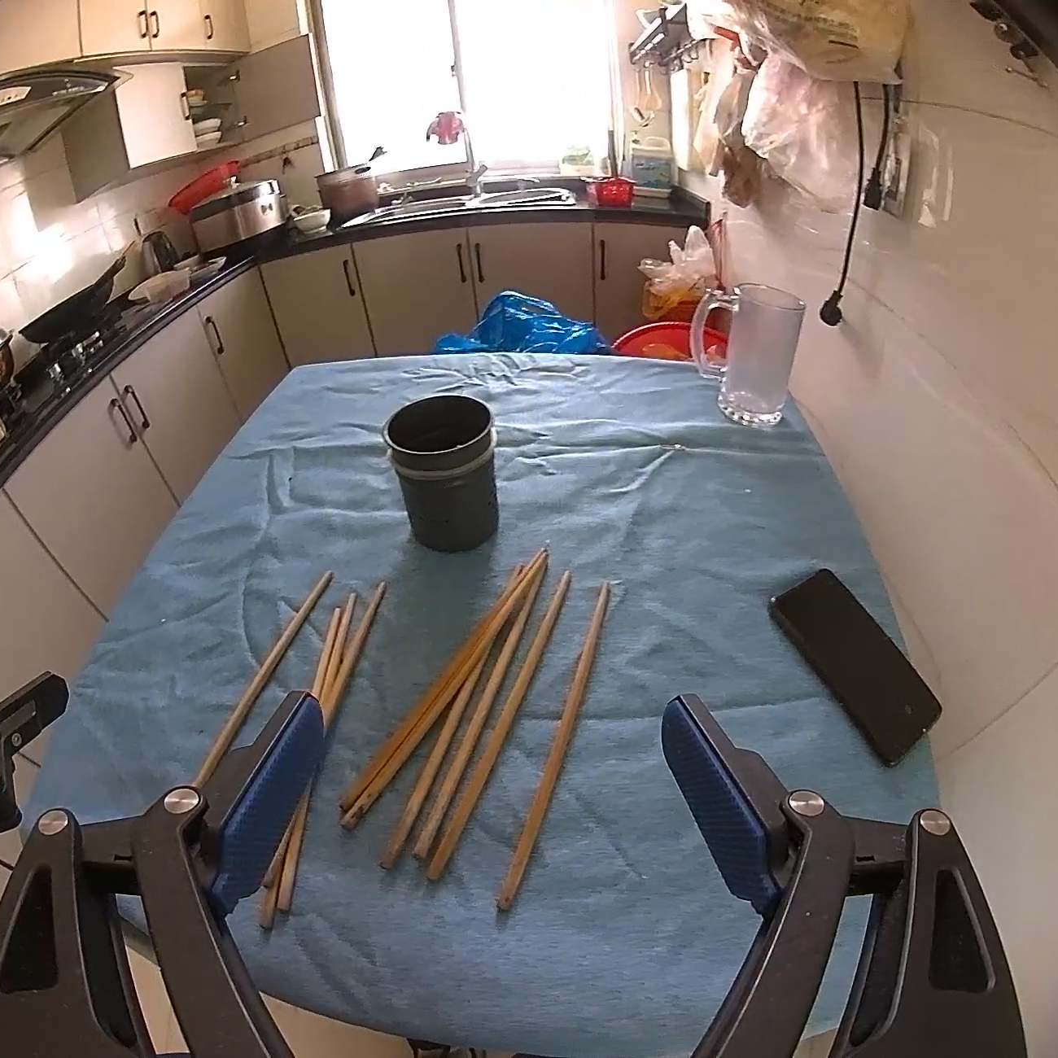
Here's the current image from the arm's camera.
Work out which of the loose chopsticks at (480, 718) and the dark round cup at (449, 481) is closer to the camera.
The loose chopsticks.
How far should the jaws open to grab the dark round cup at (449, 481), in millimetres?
Roughly 71 millimetres.
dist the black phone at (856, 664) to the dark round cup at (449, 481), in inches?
Roughly 13.0 inches.
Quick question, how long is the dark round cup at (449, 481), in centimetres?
Roughly 12.8 centimetres.
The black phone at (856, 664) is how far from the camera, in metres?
Roughly 0.291 metres.
